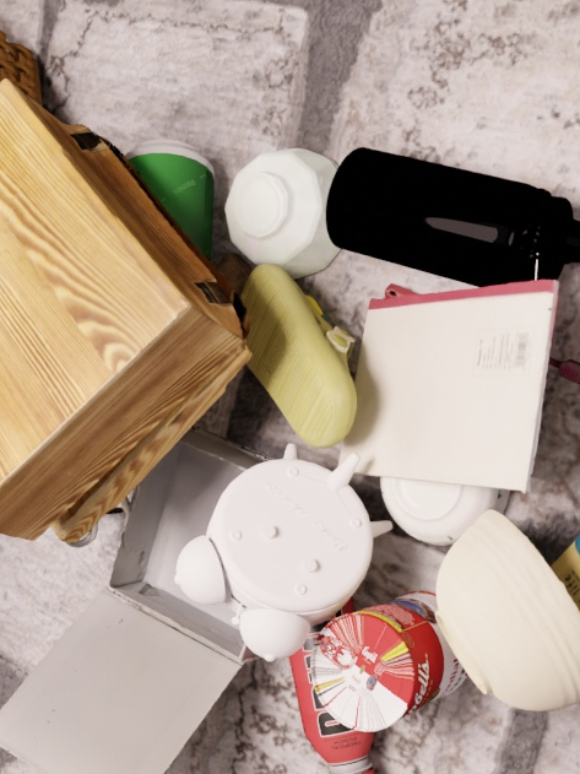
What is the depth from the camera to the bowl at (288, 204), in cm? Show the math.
Edge pixels: (295, 147), (295, 278)
Real size parallel to the image plane ~ 11.4 cm
Size in pixels = 278 - 147 = 131 px
Focal length ~ 1130 px
Depth = focal length * real size / size in pixels = 1130 * 11.4 / 131 = 98.3 cm
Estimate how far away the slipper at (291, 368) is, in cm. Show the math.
Edge pixels: (246, 282), (350, 430)
Real size parallel to the image plane ~ 15.2 cm
Size in pixels = sqrt((350 - 246)**2 + (430 - 282)**2) = 181 px
Depth = focal length * real size / size in pixels = 1130 * 15.2 / 181 = 94.9 cm
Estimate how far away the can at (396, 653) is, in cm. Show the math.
Edge pixels: (315, 704), (451, 649)
Real size parallel to the image plane ~ 11.4 cm
Size in pixels = sqrt((451 - 315)**2 + (704 - 649)**2) = 147 px
Depth = focal length * real size / size in pixels = 1130 * 11.4 / 147 = 87.6 cm
